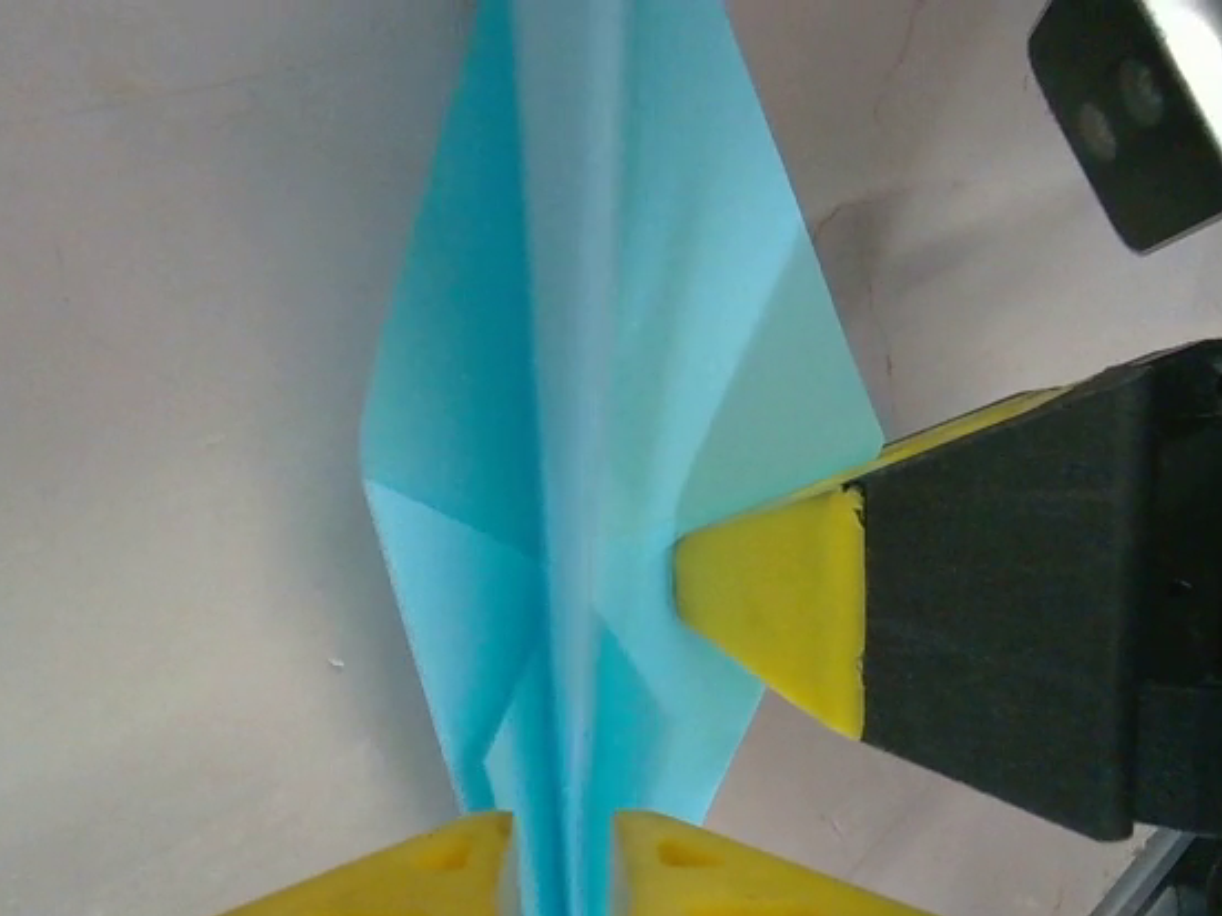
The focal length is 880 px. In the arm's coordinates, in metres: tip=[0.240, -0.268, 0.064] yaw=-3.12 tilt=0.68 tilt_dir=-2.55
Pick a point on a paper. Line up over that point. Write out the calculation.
Paper: pixel (615, 371)
Where the gripper would land: (385, 735)
Gap right in the picture ~ 0.037 m
Gap up in the picture ~ 0.055 m
Picture right, in the arm's axes = (cos(yaw), sin(yaw)) = (cos(-3.12), sin(-3.12)) = (-1.000, -0.022)
Picture up, in the arm's axes = (-sin(yaw), cos(yaw)) = (0.022, -1.000)
Move = gap right * picture right + gap up * picture up = 0.037 * (-1.000, -0.022) + 0.055 * (0.022, -1.000) = (-0.036, -0.056) m
New position = tip + move = (0.240, -0.268) + (-0.036, -0.056) = (0.204, -0.324) m
Distance to move = sqrt((-0.036)**2 + (-0.056)**2) = 0.067 m
Lined up before the move (within 0.02 m)? 0.067 >= 0.02, so no
